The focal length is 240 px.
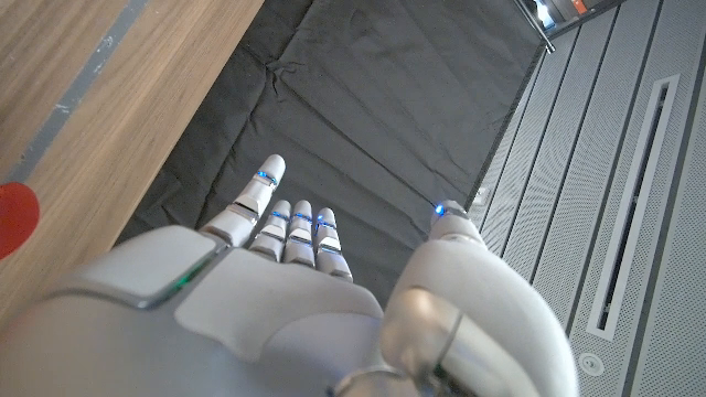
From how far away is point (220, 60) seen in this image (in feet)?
1.40

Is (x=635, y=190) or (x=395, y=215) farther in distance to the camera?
(x=635, y=190)

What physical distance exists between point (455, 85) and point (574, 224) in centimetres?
96.3

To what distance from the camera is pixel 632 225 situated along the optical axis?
3.429ft

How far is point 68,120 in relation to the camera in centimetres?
20.4

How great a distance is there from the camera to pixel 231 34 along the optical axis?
1.369 feet

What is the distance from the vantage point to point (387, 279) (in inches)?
31.42

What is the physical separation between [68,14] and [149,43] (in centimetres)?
9.0

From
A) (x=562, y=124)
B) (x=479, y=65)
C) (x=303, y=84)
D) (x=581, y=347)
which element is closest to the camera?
(x=303, y=84)

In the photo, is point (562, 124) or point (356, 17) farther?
point (562, 124)

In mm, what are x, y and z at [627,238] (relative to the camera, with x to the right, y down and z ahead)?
(1189, 135, 1042)

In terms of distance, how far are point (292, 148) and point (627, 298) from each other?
4.518ft

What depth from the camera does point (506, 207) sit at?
1538 mm

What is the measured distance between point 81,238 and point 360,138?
58.9cm

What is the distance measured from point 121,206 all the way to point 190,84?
0.652 feet

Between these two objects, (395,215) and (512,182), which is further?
(512,182)

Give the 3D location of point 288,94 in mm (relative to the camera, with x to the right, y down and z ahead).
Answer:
(-148, -252, 604)

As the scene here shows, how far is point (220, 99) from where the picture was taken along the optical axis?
0.53m

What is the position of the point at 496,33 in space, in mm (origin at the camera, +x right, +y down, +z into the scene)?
(533, -566, 876)

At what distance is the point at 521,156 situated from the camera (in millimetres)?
1605

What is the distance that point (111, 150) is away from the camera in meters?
0.28

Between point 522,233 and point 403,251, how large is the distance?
100.1 cm

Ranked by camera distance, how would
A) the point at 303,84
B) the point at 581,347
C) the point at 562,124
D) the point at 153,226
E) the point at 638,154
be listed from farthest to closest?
the point at 562,124 → the point at 638,154 → the point at 581,347 → the point at 303,84 → the point at 153,226
